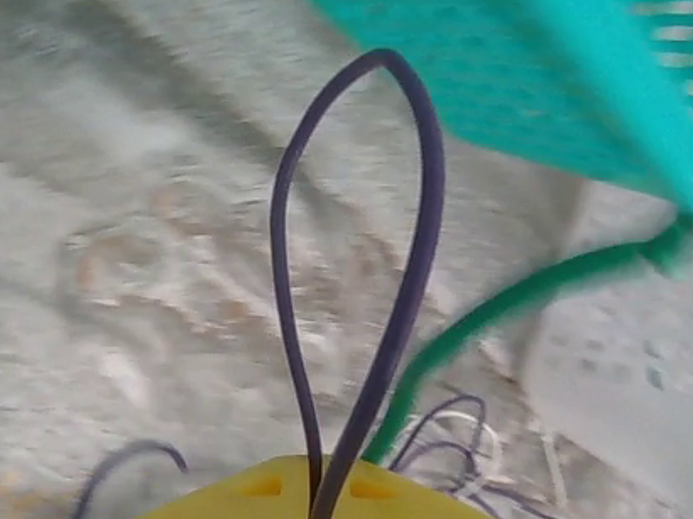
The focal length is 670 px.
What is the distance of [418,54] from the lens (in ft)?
0.594

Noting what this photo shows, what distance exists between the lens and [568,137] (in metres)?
0.176

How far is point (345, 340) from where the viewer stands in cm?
21.7

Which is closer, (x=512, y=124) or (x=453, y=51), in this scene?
(x=453, y=51)

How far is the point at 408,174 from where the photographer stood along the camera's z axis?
0.230m

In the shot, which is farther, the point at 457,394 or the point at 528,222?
the point at 528,222

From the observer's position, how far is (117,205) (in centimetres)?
16.2

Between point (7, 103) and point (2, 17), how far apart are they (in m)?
0.019

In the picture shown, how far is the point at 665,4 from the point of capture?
229 millimetres

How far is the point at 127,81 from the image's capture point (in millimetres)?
161

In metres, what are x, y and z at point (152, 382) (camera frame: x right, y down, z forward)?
(-0.051, 0.033, 0.172)

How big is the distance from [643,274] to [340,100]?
0.124 meters

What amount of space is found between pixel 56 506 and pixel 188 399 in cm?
4.1

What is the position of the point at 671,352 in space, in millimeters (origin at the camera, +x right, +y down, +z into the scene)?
(103, 29, 217)

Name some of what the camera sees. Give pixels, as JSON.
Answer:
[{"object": "green cable", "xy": [516, 305]}]

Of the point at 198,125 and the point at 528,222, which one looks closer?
the point at 198,125

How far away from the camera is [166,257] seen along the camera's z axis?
17.2cm

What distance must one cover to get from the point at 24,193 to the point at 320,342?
100 mm
